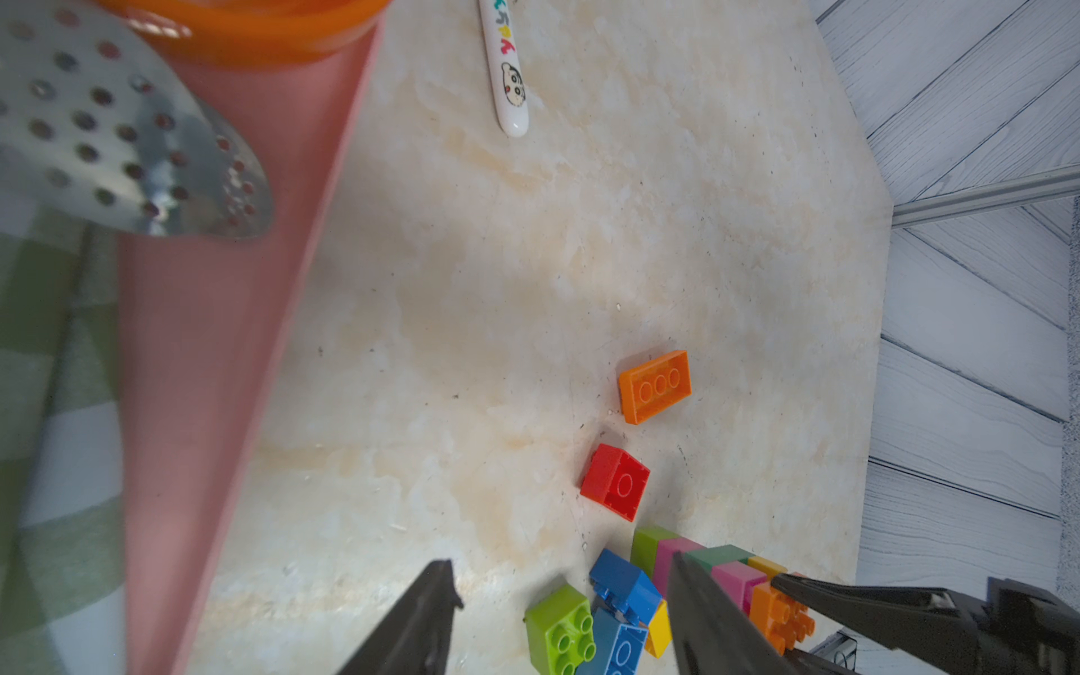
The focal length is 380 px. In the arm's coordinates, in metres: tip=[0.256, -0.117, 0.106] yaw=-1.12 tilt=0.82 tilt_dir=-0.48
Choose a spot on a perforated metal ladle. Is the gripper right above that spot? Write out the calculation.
Perforated metal ladle: at (117, 146)
Spot straight below the gripper: (415, 477)
Gap right in the image: about -0.077 m
Gap up in the image: about 0.089 m
Image right, in the arm's axes = (cos(yaw), sin(yaw)) = (cos(-1.12), sin(-1.12)) = (0.436, -0.900)
Image up, in the arm's axes = (-sin(yaw), cos(yaw)) = (0.900, 0.436)
Move = gap right * image right + gap up * image up = -0.077 * (0.436, -0.900) + 0.089 * (0.900, 0.436) = (0.047, 0.108) m
Goal = tip + move = (0.256, -0.117) + (0.047, 0.108) = (0.303, -0.009) m
Distance to move = sqrt(0.047^2 + 0.108^2) = 0.118 m
Lined up (within 0.02 m)? 0.118 >= 0.02, so no
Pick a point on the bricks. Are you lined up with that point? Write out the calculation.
Bricks: at (557, 621)
Spot straight below the gripper: (415, 477)
Gap right in the image: about 0.067 m
Gap up in the image: about -0.080 m
Image right, in the arm's axes = (cos(yaw), sin(yaw)) = (cos(-1.12), sin(-1.12)) = (0.436, -0.900)
Image up, in the arm's axes = (-sin(yaw), cos(yaw)) = (0.900, 0.436)
Move = gap right * image right + gap up * image up = 0.067 * (0.436, -0.900) + (-0.080) * (0.900, 0.436) = (-0.043, -0.095) m
Goal = tip + move = (0.256, -0.117) + (-0.043, -0.095) = (0.213, -0.212) m
Distance to move = sqrt((-0.043)^2 + (-0.095)^2) = 0.104 m
Lined up (within 0.02 m)? 0.104 >= 0.02, so no
